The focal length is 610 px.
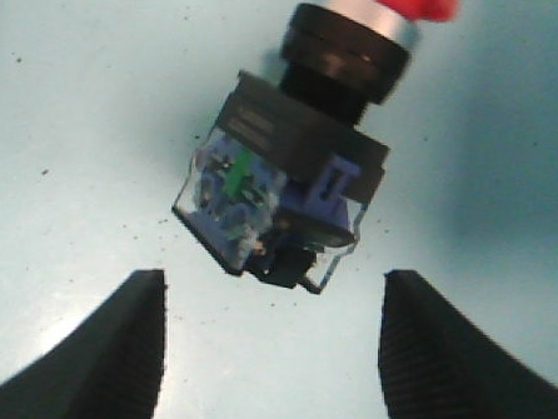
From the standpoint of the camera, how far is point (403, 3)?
0.448ft

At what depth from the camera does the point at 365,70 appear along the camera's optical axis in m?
0.14

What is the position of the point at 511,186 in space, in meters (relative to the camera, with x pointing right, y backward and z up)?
(0.067, -0.180, 0.007)

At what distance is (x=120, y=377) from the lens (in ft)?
0.29

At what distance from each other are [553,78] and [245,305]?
11.1cm

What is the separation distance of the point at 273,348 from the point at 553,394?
4.52 inches

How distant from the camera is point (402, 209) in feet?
0.59

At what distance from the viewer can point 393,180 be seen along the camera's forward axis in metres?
0.18

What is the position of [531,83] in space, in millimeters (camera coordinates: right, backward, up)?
(72, -177, 36)

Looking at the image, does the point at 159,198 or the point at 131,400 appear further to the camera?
the point at 159,198

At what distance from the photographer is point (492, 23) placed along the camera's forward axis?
17.5 cm

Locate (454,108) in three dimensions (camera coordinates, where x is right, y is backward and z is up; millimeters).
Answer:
(51, -178, 29)

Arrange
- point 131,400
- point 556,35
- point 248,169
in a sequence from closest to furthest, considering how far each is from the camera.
1. point 131,400
2. point 248,169
3. point 556,35

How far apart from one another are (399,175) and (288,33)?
58 mm

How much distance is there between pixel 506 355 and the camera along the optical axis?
87 millimetres

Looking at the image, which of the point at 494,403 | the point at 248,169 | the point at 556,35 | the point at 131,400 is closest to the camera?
the point at 494,403

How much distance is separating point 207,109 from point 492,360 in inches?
4.58

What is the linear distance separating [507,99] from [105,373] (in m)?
0.14

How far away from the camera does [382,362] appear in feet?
0.39

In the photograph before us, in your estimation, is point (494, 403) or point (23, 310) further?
point (23, 310)

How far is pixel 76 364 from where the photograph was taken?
0.266 ft

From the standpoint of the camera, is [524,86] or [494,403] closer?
[494,403]

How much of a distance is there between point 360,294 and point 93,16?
0.368ft
